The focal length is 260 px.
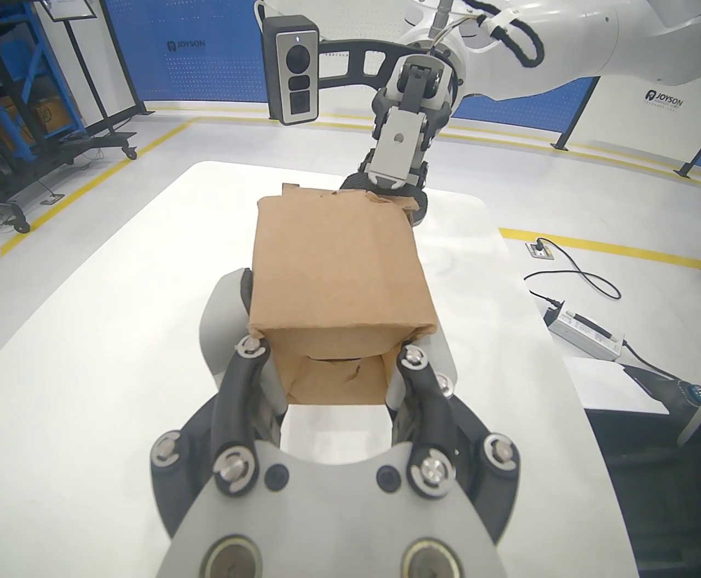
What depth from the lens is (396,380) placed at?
0.296 ft

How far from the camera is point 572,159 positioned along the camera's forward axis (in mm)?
2352

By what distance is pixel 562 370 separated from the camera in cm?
27.4

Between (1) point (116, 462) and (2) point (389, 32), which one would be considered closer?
(1) point (116, 462)

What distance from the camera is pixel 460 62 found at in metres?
0.21

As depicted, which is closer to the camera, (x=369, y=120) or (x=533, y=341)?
(x=533, y=341)

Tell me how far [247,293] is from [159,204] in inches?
17.06

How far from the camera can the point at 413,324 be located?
0.09 metres

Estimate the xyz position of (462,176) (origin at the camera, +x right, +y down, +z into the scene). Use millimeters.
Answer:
(991, -913, 1999)

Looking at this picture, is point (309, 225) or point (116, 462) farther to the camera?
point (116, 462)

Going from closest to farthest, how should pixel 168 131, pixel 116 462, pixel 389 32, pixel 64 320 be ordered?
pixel 116 462
pixel 64 320
pixel 389 32
pixel 168 131

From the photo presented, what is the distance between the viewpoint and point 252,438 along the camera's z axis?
6.7 centimetres

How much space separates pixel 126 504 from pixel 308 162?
2.20 metres

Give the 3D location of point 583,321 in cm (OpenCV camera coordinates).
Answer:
(99.3, 10.8, 99.4)

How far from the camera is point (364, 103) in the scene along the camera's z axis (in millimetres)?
2526

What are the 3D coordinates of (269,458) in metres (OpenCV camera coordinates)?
(-0.016, 0.040, 0.062)

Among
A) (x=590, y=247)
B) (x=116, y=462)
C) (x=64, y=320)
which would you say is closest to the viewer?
(x=116, y=462)

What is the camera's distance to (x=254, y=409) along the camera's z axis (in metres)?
0.08

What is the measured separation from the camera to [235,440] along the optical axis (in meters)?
0.07

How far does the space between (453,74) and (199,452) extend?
0.981 feet

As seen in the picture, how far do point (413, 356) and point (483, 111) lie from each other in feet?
11.18

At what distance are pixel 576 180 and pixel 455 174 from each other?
3.448 feet

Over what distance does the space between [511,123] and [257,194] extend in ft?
10.75
